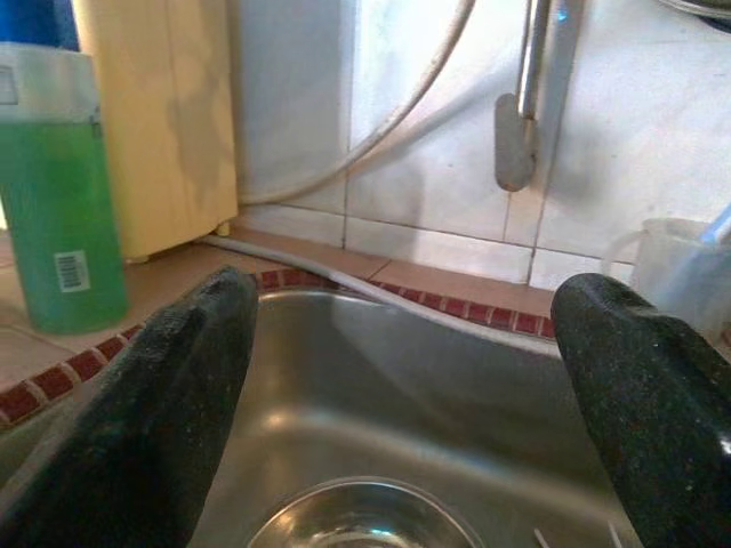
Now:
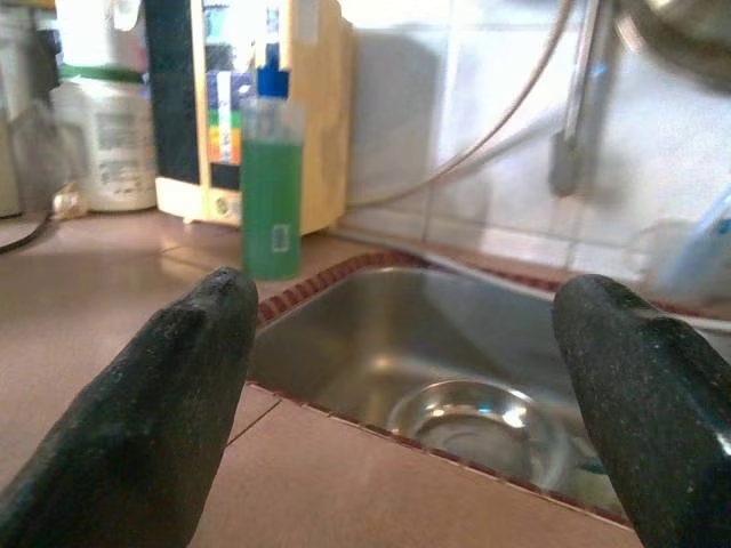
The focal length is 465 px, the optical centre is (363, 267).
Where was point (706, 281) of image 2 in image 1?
[716, 311]
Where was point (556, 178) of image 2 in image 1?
[505, 163]
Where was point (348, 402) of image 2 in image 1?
[222, 486]
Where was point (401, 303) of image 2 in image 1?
[301, 339]
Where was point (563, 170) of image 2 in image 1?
[512, 153]
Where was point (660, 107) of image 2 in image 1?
[651, 58]
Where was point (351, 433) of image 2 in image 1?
out of view
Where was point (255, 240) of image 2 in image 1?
[35, 277]
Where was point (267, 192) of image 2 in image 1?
[38, 200]
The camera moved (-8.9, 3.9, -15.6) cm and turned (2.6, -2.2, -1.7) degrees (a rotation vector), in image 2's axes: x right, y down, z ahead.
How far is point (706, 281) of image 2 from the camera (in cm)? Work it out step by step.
Match in image 1: (716, 311)
Lens distortion: small
Without the rotation = (716, 311) rotated by (-2.6, 2.2, 1.7) degrees = (745, 345)
Parallax in y = 345 - 281 = 64 px
Pixels from centre = 345 - 267 = 78 px
Depth = (focal length × move down - pixels from centre × move ahead) / parallax = (465 × 3.9 - 78 × (-15.6)) / 64 = (1813.5 - (-1216.8)) / 64 = 3030.3 / 64 = 47.3 cm
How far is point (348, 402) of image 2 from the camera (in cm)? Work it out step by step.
Match in image 1: (222, 486)
Lens distortion: small
Without the rotation = (222, 486) rotated by (-2.6, 2.2, 1.7) degrees = (232, 506)
Parallax in x = 232 - 348 = -116 px
Pixels from centre = 232 - 363 = -131 px
Depth = (focal length × move right - pixels from centre × move ahead) / parallax = (465 × (-8.9) - (-131) × (-15.6)) / (-116) = (-4138.5 - 2043.6) / (-116) = -6182.1 / (-116) = 53.3 cm
